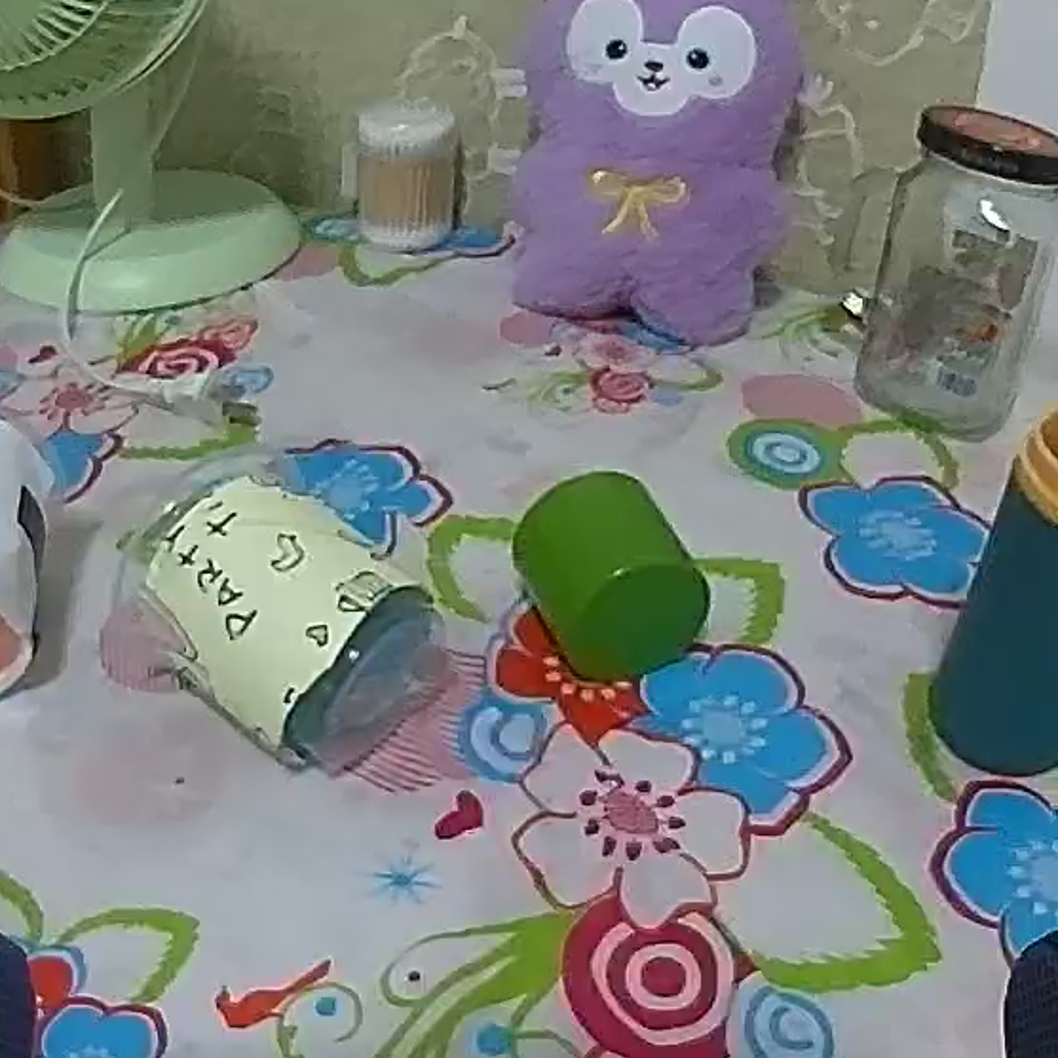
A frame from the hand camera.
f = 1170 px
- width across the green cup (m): 0.05
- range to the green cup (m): 0.35
